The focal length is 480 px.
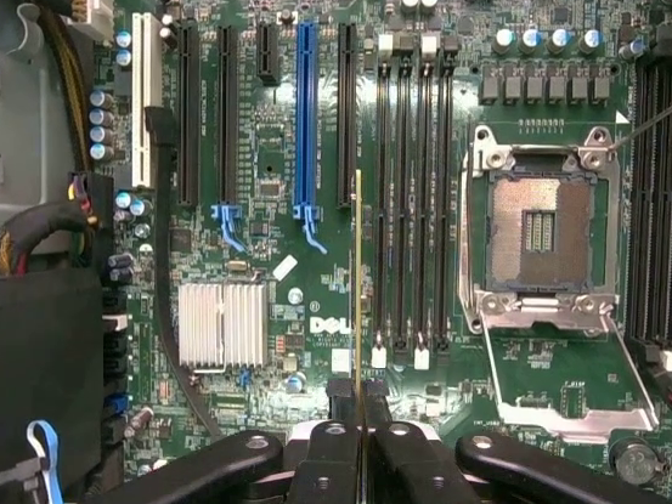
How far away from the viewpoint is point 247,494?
9.3 centimetres

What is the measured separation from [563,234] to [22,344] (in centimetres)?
24.1

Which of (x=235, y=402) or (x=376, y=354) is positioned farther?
(x=235, y=402)

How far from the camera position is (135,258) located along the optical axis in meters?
0.254

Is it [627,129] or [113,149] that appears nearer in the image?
[627,129]

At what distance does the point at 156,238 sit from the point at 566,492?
0.210 m

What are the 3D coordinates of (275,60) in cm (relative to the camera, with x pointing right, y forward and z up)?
(-3.0, 23.9, 9.6)

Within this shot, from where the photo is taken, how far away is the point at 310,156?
236 mm

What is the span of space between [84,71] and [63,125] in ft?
0.101

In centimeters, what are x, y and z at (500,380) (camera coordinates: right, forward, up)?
(8.3, 24.3, -6.5)

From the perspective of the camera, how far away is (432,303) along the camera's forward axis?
24.0 centimetres

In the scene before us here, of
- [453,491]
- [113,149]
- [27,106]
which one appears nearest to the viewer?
[453,491]

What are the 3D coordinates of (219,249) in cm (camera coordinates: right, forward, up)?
(-6.1, 25.1, 0.1)

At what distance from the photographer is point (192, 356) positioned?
0.247m

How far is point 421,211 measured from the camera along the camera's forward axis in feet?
0.781

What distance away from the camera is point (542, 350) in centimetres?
24.0

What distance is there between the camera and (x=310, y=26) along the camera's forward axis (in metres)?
0.232

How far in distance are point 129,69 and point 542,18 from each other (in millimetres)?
210

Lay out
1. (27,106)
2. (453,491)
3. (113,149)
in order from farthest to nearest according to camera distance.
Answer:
1. (113,149)
2. (27,106)
3. (453,491)

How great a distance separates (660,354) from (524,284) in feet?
0.225

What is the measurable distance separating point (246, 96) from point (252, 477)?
199 millimetres

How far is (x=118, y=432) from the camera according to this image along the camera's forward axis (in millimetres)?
252
